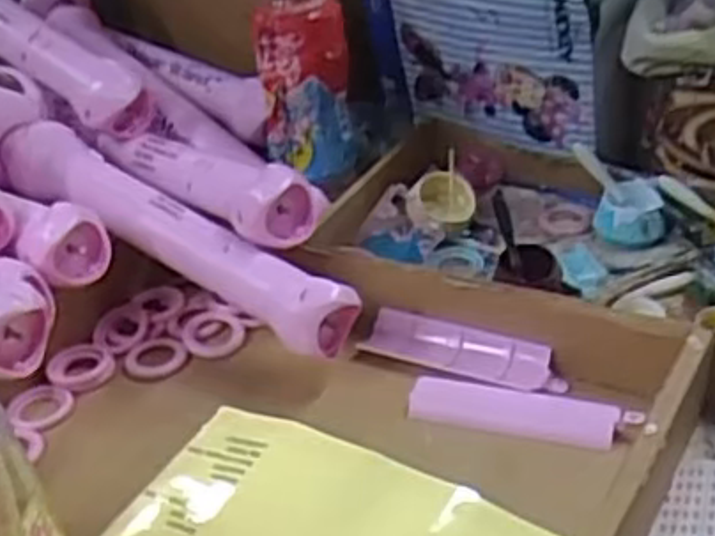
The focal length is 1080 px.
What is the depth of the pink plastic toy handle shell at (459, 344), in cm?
63.4
